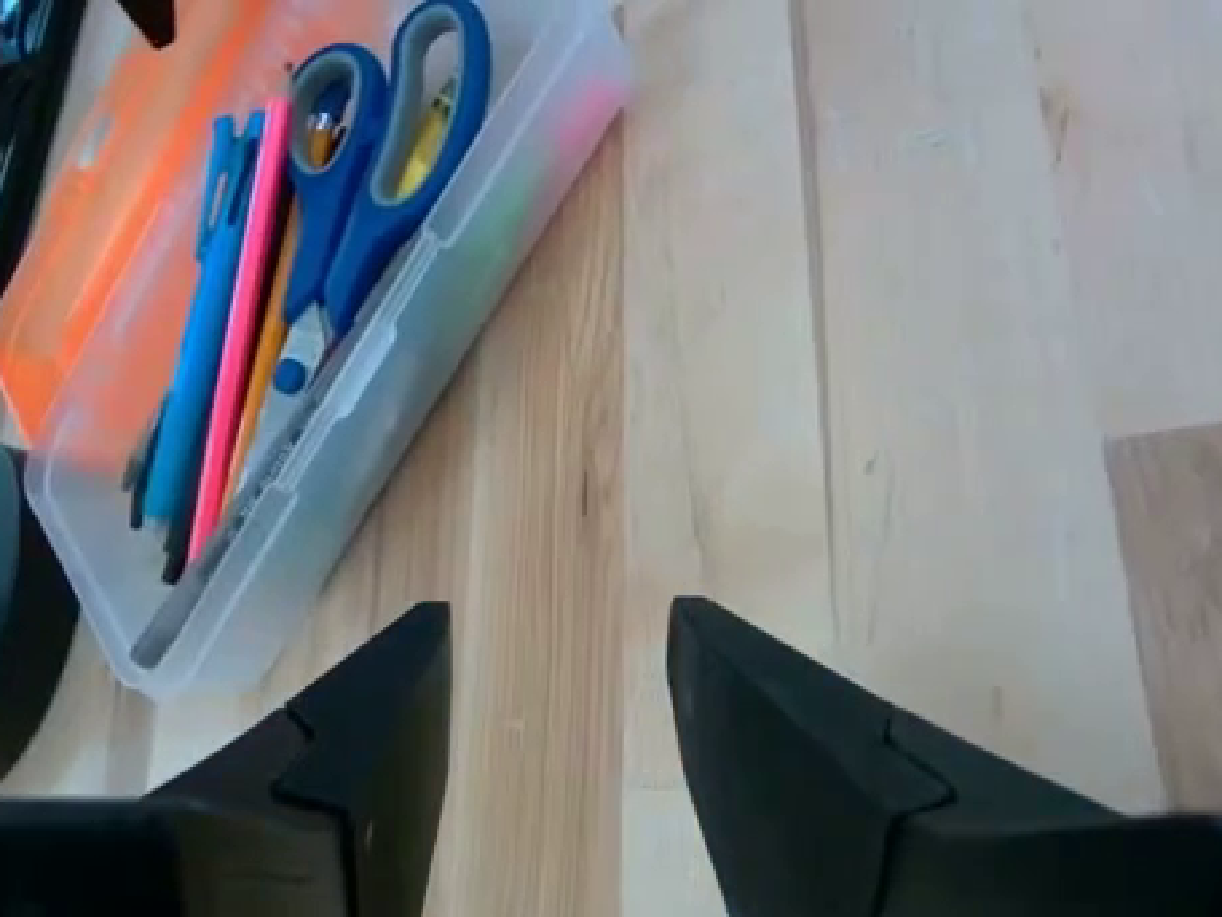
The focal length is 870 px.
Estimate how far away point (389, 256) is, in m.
0.244
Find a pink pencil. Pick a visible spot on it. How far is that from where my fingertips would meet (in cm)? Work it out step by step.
Where the fingertips would meet: pixel (566, 644), depth ≈ 11.0 cm
Pink pencil: pixel (274, 143), depth ≈ 26.6 cm
Ahead = object depth - fingertip depth = 26.6 - 11.0 = 15.6 cm
Right of the fingertips ≈ -7.5 cm
Down from the fingertips ≈ -12.7 cm
Total distance = √(ahead² + right² + down²) = √(15.6² + (-7.5)² + (-12.7)²) = 21.5 cm
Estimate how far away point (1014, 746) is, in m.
0.134
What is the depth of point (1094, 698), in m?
0.129
